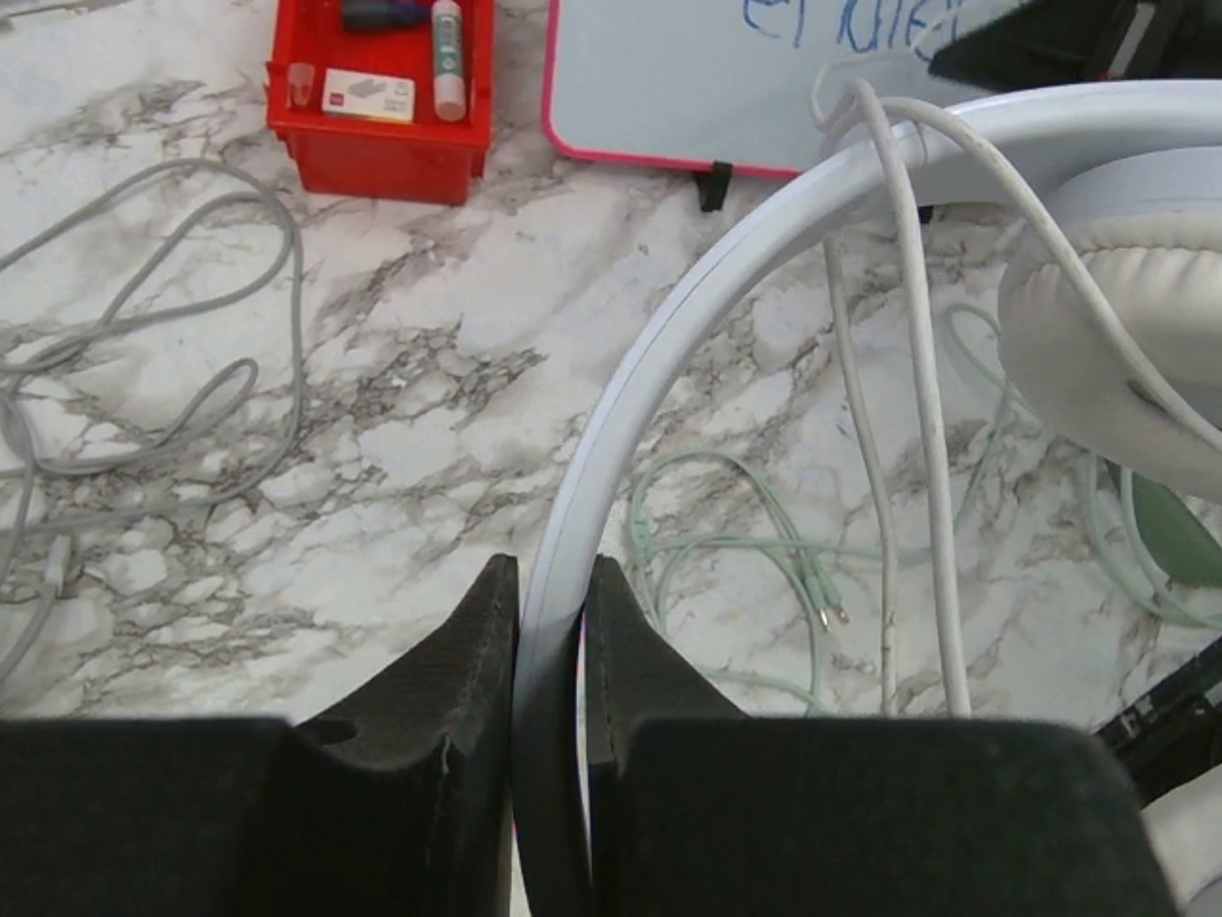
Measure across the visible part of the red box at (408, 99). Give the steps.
Actual span ~ 12.0 cm
Edge pixels: (268, 96), (491, 102)
Span in pixels = sqrt((491 - 268)**2 + (102 - 96)**2) = 223 px
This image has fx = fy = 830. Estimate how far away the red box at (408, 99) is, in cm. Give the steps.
Distance = focal length * actual span / span in pixels = 830 * 12.0 / 223 = 44.7 cm
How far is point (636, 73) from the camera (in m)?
0.511
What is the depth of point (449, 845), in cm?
6.4
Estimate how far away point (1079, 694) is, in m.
0.536
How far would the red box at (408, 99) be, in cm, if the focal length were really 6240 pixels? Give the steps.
Distance = focal length * actual span / span in pixels = 6240 * 12.0 / 223 = 335.8 cm
